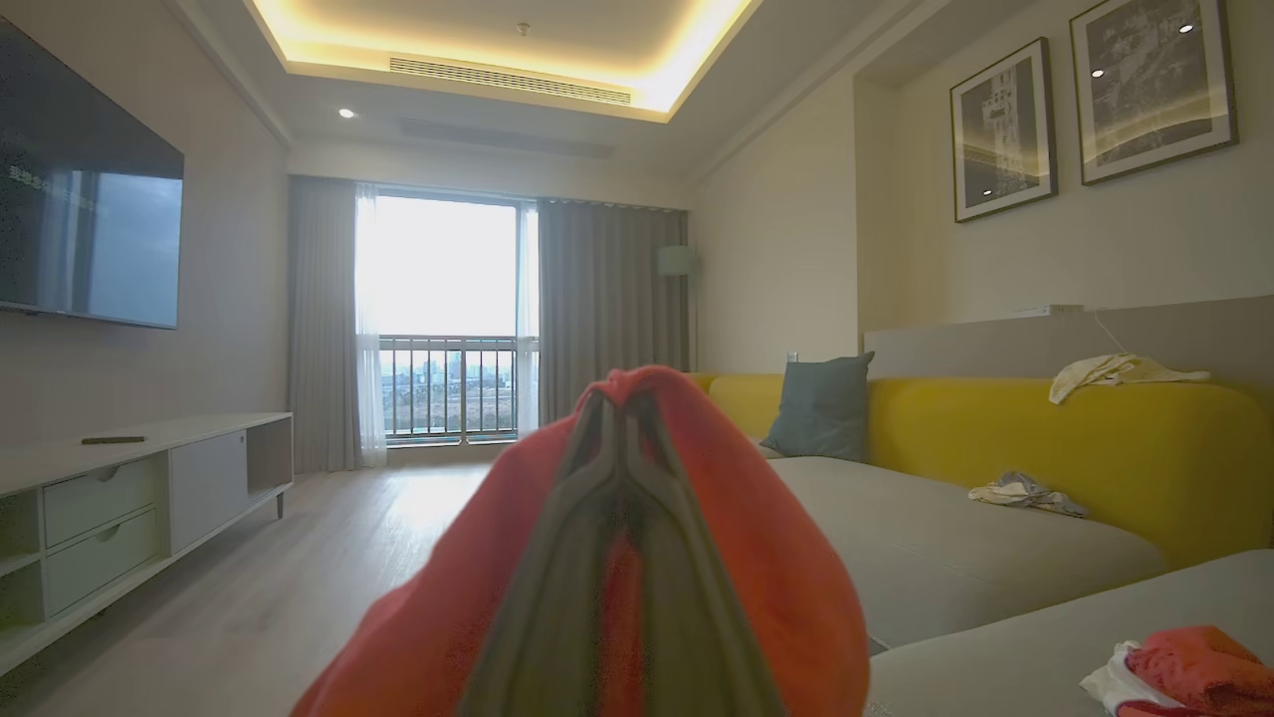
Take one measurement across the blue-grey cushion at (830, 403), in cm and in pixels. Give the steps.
Physical size ≈ 35.7 cm
Edge pixels: (780, 400), (867, 406)
Size in the image = √((867 - 780)² + (406 - 400)²) = 87 px
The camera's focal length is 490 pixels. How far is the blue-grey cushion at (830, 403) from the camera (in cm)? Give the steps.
Distance from the camera = focal length × physical size / size in the image = 490 × 35.7 / 87 = 201.1 cm
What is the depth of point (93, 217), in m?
1.325
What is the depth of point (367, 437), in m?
3.156
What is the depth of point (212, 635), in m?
1.232
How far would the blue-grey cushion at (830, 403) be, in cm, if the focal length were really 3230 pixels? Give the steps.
Distance from the camera = focal length × physical size / size in the image = 3230 × 35.7 / 87 = 1325.4 cm
